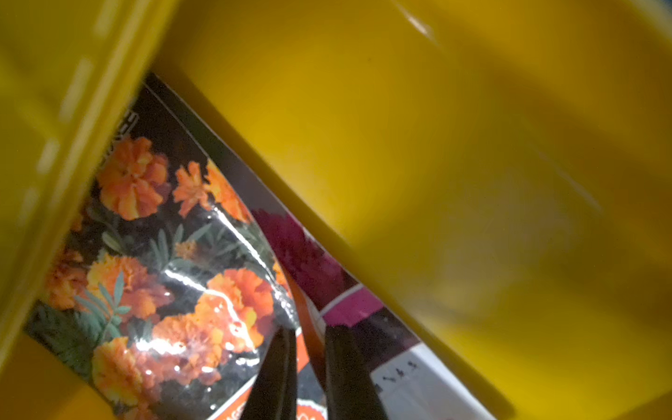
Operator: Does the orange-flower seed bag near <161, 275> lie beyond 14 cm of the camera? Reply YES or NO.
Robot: NO.
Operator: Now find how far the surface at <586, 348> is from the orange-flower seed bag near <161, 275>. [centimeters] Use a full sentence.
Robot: The segment joining the orange-flower seed bag near <161, 275> and the surface at <586, 348> has a length of 13.7 cm.
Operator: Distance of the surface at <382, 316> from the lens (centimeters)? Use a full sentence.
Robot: The distance from the camera to the surface at <382, 316> comes out to 11.0 cm.
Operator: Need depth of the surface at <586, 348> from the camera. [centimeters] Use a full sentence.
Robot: Relative to the camera, the surface at <586, 348> sits at a depth of 11.2 cm.
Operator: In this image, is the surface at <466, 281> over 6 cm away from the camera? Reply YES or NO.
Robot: YES.
